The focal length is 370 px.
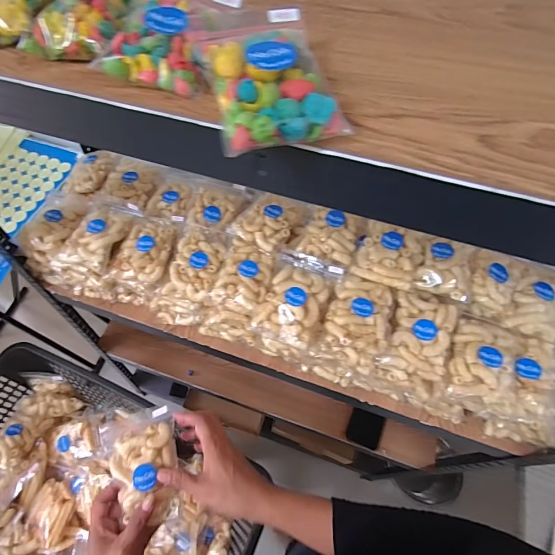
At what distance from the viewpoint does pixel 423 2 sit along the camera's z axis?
12.84 inches

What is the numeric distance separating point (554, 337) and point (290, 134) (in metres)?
0.519

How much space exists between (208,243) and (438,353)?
36.8 centimetres

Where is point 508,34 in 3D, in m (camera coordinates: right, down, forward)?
(0.168, -0.180, 0.301)

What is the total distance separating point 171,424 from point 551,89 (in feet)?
1.632

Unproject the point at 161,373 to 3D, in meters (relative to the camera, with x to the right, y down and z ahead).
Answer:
(-0.319, 0.261, 0.962)

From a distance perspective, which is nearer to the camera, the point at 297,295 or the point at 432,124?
the point at 432,124

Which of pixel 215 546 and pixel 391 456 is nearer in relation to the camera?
pixel 215 546

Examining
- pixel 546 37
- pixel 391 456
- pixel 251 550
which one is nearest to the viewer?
pixel 546 37

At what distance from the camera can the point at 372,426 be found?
0.903 meters

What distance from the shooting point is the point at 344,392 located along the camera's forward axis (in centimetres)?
60.6

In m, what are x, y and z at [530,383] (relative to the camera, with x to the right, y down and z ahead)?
(0.325, 0.141, 0.524)

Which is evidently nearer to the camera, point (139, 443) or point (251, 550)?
point (139, 443)

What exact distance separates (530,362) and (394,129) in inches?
17.34

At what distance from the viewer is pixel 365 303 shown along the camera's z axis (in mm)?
519

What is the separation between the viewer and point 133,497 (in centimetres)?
41.8

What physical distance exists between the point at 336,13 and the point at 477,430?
584mm

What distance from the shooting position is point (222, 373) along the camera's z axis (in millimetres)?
956

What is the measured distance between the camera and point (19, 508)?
0.604 metres

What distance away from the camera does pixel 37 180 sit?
75.1cm

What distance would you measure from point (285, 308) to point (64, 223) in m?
0.409

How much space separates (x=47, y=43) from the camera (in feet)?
0.803

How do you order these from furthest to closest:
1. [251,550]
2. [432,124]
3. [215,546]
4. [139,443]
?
[215,546] → [251,550] → [139,443] → [432,124]
